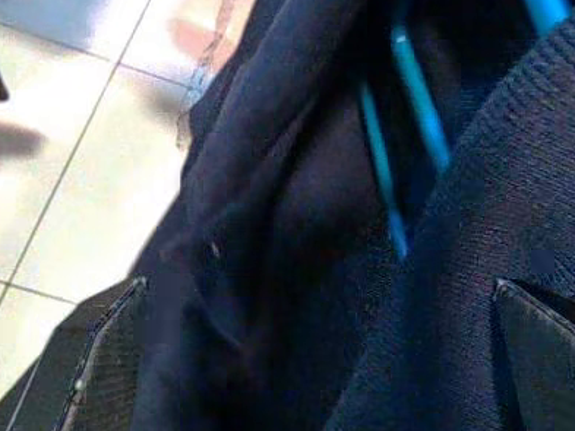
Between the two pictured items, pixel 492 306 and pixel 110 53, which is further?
pixel 110 53

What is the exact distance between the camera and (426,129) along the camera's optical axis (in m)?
0.14

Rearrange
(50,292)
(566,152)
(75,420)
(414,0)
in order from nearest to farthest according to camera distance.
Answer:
(75,420) < (566,152) < (414,0) < (50,292)

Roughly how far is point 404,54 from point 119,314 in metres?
0.10

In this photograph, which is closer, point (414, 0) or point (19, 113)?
point (414, 0)

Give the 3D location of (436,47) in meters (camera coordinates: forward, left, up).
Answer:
(0.143, -0.036, 0.041)

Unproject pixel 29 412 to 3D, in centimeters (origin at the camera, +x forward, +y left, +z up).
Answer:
(7.4, 3.3, -2.5)

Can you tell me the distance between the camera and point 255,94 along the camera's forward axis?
168mm

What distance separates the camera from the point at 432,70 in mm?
146

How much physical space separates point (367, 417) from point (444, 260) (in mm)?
42

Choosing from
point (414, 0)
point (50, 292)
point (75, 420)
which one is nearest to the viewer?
point (75, 420)

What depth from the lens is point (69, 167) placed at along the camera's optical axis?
42.36 inches

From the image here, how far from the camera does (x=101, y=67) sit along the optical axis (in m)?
1.20

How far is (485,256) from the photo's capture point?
0.337 ft

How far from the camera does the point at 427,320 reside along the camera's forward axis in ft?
0.36

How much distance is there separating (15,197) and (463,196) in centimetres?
104.6

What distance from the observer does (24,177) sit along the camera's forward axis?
1041 mm

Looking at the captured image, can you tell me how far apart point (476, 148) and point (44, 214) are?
1.03 meters

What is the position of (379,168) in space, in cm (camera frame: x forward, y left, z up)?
(16.5, -2.5, 1.3)

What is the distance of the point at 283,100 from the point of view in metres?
0.17

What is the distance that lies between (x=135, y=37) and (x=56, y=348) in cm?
127.8

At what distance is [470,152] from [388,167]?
56 mm

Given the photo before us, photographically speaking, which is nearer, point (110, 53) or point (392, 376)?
point (392, 376)
